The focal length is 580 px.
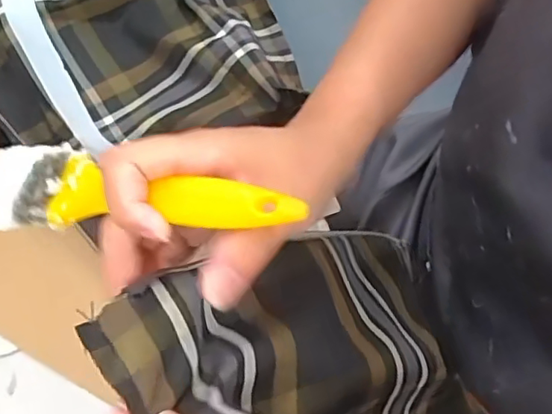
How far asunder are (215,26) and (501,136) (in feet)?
0.749

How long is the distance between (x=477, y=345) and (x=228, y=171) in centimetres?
22.6

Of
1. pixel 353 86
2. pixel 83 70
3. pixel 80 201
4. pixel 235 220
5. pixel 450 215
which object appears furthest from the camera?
pixel 83 70

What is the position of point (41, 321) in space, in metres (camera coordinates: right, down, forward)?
(-0.188, 0.092, 0.465)

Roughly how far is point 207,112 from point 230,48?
4.9 centimetres

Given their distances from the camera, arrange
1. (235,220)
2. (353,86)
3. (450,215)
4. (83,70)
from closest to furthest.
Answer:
(235,220) < (353,86) < (450,215) < (83,70)

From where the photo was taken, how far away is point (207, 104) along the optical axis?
42.4 centimetres

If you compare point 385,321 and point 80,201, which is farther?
point 385,321

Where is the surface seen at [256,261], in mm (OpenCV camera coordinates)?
(-8, 22, 232)

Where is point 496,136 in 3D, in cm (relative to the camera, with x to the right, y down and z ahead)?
(11.5, -3.7, 30.2)

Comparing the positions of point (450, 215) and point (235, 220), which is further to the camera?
point (450, 215)

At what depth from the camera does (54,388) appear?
1.482 ft

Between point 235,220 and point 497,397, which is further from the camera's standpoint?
point 497,397

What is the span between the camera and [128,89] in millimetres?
444

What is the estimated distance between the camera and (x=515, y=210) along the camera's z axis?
294 mm

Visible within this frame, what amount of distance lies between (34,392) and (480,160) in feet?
1.213

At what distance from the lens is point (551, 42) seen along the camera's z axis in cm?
26.9

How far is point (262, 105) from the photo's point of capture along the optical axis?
412mm

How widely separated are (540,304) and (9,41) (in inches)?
15.49

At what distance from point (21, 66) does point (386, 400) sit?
358 millimetres

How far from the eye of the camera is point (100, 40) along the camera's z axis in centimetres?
45.0

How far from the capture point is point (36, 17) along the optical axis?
0.431 m

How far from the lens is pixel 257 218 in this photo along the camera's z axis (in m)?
0.227
